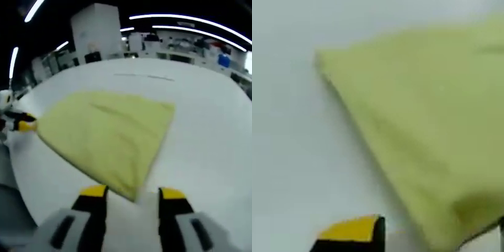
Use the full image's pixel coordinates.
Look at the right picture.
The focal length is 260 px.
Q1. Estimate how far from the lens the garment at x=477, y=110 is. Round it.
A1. Approximately 20 cm.

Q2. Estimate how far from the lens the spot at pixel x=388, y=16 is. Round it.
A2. Approximately 34 cm.

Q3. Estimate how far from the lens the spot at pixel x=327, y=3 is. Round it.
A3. Approximately 38 cm.

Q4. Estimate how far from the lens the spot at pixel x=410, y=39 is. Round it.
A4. Approximately 28 cm.

